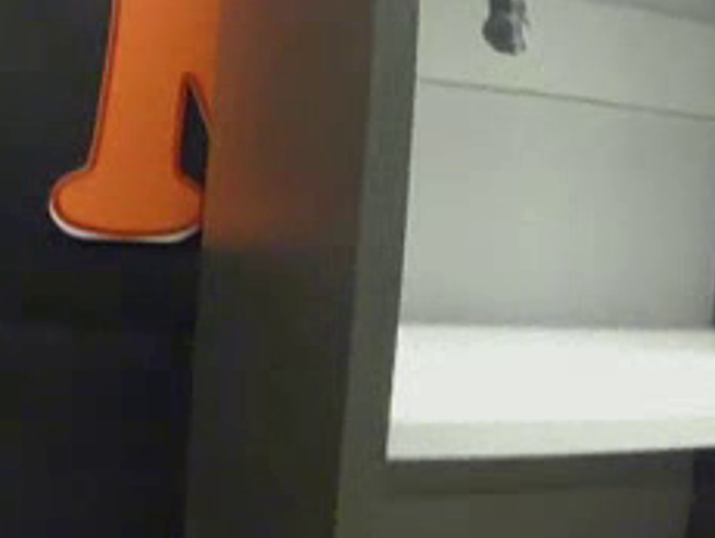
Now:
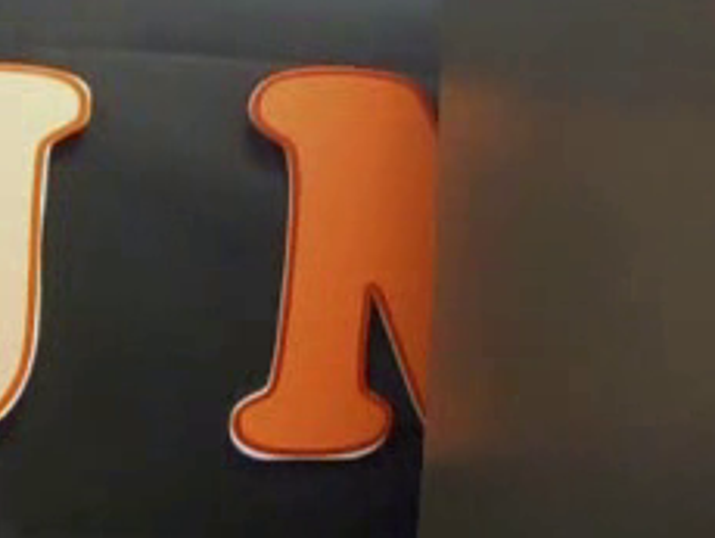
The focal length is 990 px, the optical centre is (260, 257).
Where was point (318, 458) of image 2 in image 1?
[134, 239]
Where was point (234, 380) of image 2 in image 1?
[56, 161]
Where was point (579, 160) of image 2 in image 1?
out of view
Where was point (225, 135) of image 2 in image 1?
out of view
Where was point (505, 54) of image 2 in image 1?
out of view
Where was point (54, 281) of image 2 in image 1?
out of view
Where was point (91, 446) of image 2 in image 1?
out of view
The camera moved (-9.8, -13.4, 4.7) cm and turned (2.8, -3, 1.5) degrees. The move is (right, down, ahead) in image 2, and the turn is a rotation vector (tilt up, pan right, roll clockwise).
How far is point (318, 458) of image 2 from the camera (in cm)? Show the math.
In image 1: (134, 239)
Lens distortion: too large to triangulate
Depth ≈ 66.5 cm
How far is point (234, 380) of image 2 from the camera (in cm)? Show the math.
In image 1: (56, 161)
Lens distortion: too large to triangulate
Depth ≈ 66.0 cm
